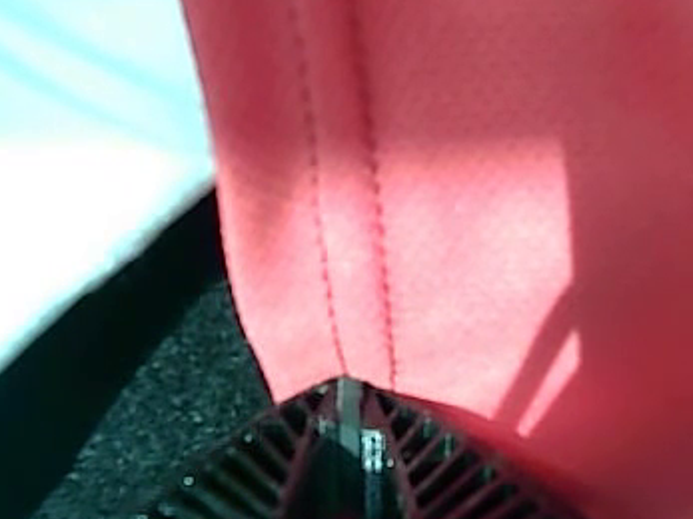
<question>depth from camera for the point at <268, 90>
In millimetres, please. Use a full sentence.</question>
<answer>The distance between the camera and the point at <268, 90> comes out to 96 mm.</answer>
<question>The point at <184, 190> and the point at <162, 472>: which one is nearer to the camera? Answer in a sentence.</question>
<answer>In the depth comparison of the point at <184, 190> and the point at <162, 472>, the closer one is the point at <184, 190>.</answer>
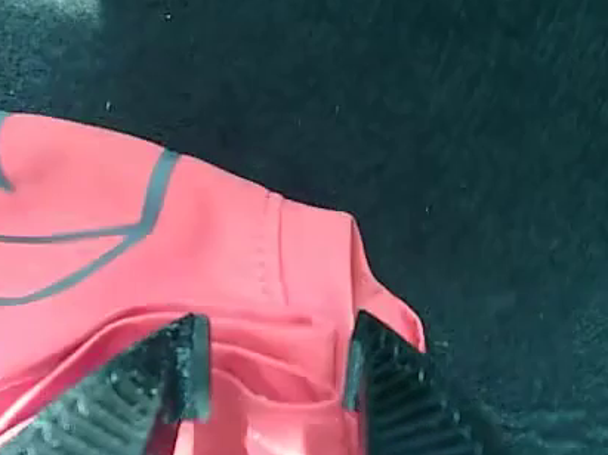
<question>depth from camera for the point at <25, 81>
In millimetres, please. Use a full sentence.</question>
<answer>The distance between the camera and the point at <25, 81> comes out to 178 mm.</answer>
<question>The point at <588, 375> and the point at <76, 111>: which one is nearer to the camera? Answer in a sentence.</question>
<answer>In the depth comparison of the point at <588, 375> and the point at <76, 111>, the closer one is the point at <76, 111>.</answer>
